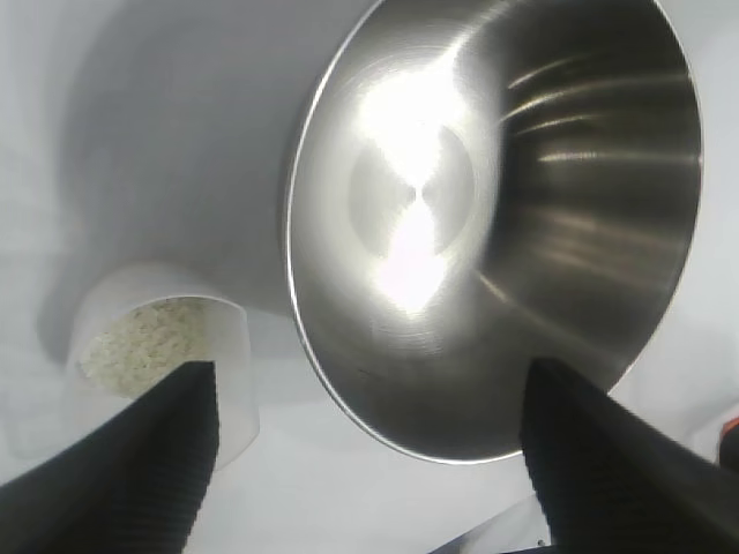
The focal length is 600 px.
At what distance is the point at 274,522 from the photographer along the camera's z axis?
0.343m

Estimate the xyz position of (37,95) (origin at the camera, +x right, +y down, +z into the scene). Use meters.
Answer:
(-0.137, -0.067, 0.243)

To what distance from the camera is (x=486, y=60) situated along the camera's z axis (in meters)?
0.293

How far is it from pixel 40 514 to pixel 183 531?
0.041 metres

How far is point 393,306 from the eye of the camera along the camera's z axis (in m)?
0.326

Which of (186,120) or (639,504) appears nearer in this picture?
(639,504)

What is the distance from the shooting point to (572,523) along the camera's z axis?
0.329 ft

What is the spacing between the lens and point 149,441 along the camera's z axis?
0.090m

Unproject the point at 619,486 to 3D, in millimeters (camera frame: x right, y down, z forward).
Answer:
(33, 31, 82)

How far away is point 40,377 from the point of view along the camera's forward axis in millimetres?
263

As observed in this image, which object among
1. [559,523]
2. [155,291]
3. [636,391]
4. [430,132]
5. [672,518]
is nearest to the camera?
[672,518]

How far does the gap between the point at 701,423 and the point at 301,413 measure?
387mm

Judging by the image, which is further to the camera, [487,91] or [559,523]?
[487,91]

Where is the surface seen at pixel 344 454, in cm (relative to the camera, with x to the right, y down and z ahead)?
(-1.9, 11.5, 35.6)

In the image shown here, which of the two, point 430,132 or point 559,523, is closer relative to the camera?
point 559,523

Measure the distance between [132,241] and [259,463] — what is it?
0.141 meters

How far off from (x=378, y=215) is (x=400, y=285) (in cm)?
4.2

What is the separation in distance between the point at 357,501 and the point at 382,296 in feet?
0.455

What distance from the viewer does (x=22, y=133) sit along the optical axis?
0.243 meters

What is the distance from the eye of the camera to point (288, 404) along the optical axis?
330 mm

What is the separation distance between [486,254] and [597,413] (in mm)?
251

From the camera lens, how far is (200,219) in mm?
284

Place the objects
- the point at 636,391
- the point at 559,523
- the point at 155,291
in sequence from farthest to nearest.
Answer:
1. the point at 636,391
2. the point at 155,291
3. the point at 559,523
